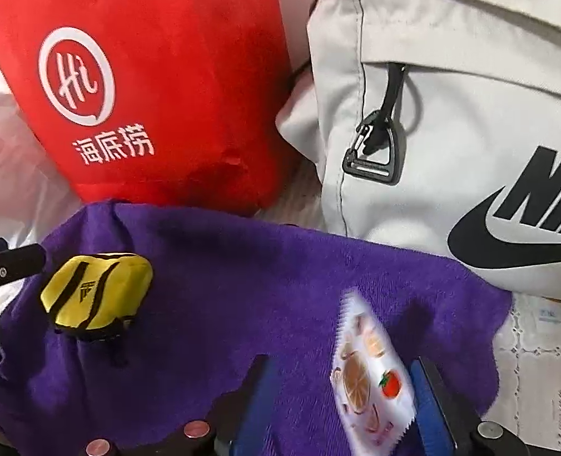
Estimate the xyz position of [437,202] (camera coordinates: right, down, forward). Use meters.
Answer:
(0.078, -0.014, 0.160)

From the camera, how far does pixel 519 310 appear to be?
169mm

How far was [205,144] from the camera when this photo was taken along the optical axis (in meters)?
0.221

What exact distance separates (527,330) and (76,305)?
1.042ft

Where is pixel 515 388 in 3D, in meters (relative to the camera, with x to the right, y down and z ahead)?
(0.127, 0.086, 0.140)

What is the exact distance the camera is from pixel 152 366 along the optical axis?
20.3cm

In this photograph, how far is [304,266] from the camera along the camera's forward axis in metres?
0.207

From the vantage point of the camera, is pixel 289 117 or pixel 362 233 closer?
pixel 362 233

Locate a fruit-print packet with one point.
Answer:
(368, 387)

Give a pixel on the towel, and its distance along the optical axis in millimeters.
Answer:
(225, 288), 229 millimeters

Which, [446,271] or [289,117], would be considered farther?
[289,117]

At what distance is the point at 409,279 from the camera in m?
0.173

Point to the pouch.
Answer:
[96, 295]

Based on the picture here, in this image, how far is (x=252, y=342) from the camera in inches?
7.77

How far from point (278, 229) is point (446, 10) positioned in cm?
16.0

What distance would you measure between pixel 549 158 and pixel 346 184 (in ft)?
0.363

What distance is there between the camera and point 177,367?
0.651 ft

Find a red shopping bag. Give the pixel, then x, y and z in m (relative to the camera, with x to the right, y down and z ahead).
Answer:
(142, 65), at (-0.089, -0.101, 0.184)

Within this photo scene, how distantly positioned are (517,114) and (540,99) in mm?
15

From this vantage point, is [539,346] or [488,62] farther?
[539,346]

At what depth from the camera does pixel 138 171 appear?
257 millimetres
